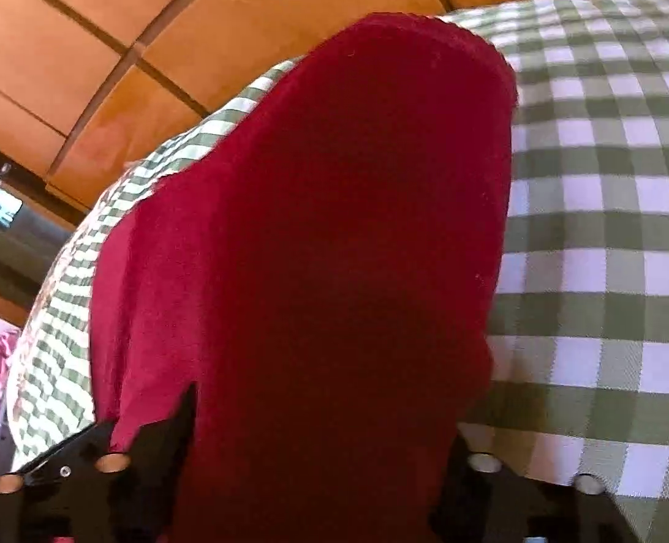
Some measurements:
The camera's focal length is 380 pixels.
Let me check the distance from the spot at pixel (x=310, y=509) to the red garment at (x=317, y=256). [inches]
about 2.2 inches

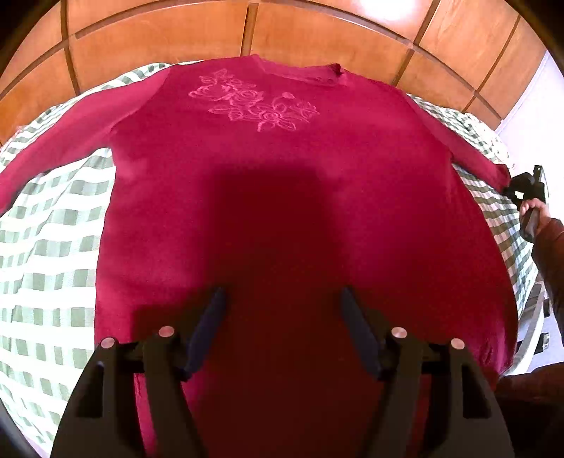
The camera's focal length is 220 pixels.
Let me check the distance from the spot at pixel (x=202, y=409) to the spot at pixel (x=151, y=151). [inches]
about 7.4 inches

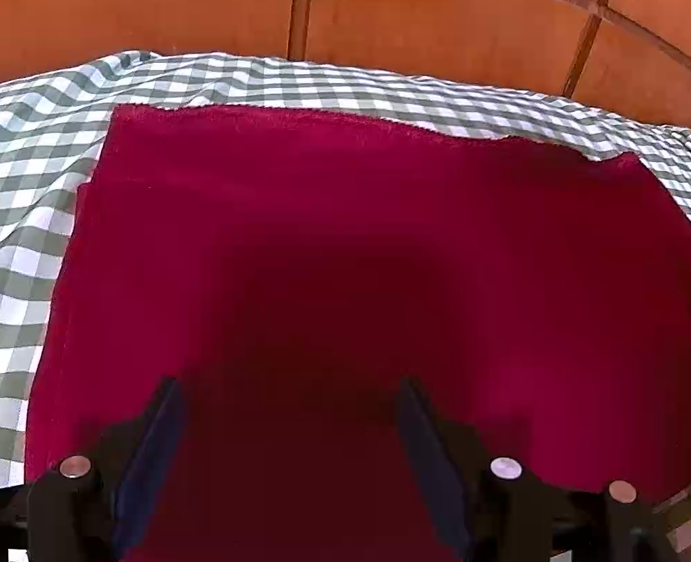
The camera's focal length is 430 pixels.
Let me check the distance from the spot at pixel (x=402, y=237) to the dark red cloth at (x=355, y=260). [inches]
about 1.2 inches

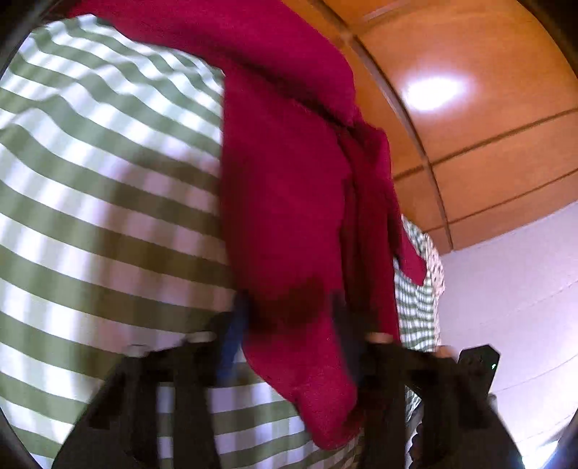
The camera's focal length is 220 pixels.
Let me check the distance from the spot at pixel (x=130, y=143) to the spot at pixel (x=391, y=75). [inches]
about 15.8 inches

